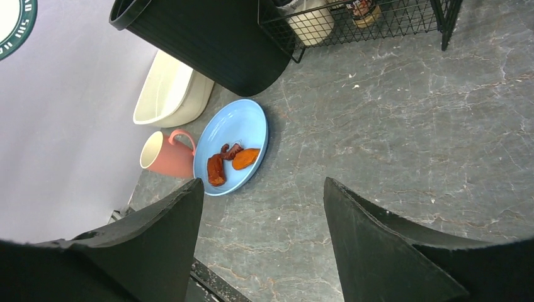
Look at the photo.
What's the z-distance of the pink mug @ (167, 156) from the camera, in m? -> 0.543 metres
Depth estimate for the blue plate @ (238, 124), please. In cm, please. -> 55.9 centimetres
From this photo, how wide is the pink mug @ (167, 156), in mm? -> 110 millimetres
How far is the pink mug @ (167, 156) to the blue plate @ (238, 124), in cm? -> 15.6 centimetres
